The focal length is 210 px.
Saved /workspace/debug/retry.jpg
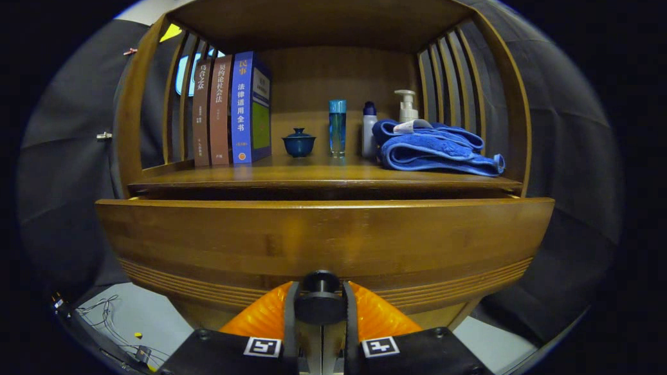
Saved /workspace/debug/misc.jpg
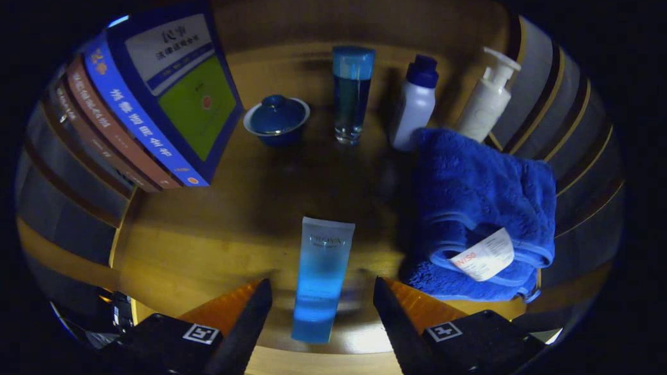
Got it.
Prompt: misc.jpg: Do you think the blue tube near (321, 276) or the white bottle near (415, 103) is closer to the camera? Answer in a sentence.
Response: Of the two, the blue tube near (321, 276) and the white bottle near (415, 103), the one nearest the camera is the blue tube.

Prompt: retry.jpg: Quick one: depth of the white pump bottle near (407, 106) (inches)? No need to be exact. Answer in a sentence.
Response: The image puts the white pump bottle near (407, 106) at a depth of 17 in.

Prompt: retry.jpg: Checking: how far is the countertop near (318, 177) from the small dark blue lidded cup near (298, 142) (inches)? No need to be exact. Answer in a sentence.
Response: The countertop near (318, 177) and the small dark blue lidded cup near (298, 142) sit about 9 in from each other.

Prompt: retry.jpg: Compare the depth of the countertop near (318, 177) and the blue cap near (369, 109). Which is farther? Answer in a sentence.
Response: Checking the countertop near (318, 177) against the blue cap near (369, 109), the farther from the camera turns out to be the blue cap.

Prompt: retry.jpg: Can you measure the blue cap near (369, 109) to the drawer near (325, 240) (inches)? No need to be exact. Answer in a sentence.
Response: The vector from the blue cap near (369, 109) to the drawer near (325, 240) has a length of 15 in.

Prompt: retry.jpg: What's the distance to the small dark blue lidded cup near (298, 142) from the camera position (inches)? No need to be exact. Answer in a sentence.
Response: The camera depth at the small dark blue lidded cup near (298, 142) is 16 in.

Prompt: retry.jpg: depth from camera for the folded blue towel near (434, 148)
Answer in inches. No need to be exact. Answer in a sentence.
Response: The image puts the folded blue towel near (434, 148) at a depth of 10 in.

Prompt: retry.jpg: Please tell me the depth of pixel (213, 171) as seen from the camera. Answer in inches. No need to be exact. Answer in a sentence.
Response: Pixel (213, 171) lies at roughly 10 in from the camera.

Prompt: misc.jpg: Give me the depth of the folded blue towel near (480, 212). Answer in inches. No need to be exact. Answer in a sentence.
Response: From where the picture was taken, the folded blue towel near (480, 212) is about 5 in away.

